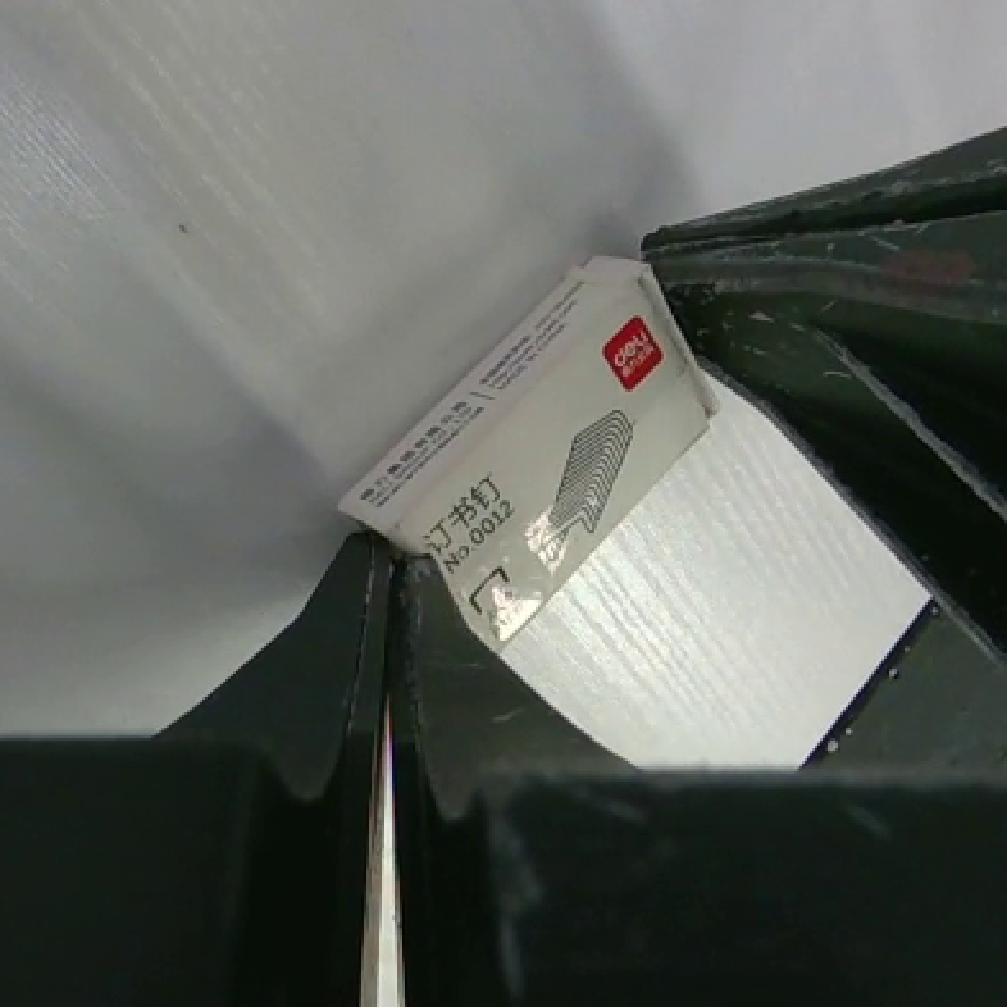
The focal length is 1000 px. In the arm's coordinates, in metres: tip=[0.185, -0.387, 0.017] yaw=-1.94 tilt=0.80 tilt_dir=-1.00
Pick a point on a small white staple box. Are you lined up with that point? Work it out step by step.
Small white staple box: at (536, 477)
Where the gripper would land, going straight down: (374, 561)
Offset right in the picture ≈ 0.017 m
Offset up in the picture ≈ 0.014 m
Picture right, in the arm's axes = (cos(yaw), sin(yaw)) = (cos(-1.94), sin(-1.94)) = (-0.361, -0.933)
Picture up, in the arm's axes = (-sin(yaw), cos(yaw)) = (0.933, -0.361)
Move = offset right · picture right + offset up · picture up = 0.017 · (-0.361, -0.933) + 0.014 · (0.933, -0.361) = (0.007, -0.021) m
Target = tip + move = (0.185, -0.387) + (0.007, -0.021) = (0.192, -0.408) m
Length of the move = √(0.007² + (-0.021)²) = 0.022 m
Lined up (within 0.02 m)? 0.022 ≥ 0.02, so no
